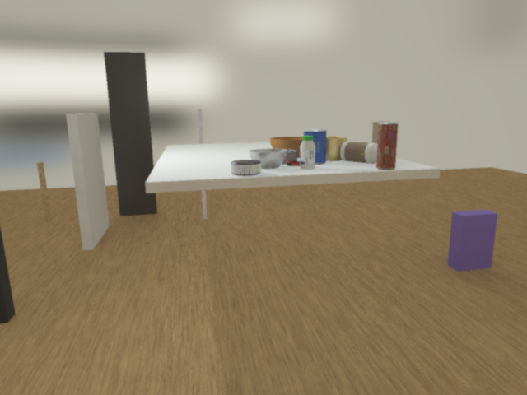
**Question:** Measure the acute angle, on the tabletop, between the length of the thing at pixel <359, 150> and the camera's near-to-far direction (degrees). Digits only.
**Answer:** 45

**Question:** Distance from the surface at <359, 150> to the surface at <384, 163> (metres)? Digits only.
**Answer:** 0.15

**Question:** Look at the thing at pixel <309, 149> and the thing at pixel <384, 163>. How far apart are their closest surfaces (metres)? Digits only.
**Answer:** 0.18

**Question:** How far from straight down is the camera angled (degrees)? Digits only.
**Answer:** 77

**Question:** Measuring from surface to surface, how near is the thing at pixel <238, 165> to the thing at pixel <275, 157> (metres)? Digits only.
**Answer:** 0.03

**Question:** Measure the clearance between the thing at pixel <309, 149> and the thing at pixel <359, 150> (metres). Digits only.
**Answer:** 0.15

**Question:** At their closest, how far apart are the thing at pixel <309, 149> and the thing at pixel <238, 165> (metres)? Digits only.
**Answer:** 0.13

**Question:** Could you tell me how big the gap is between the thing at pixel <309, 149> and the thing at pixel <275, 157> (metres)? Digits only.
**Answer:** 0.04

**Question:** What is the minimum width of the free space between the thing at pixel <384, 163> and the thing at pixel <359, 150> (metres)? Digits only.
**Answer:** 0.05

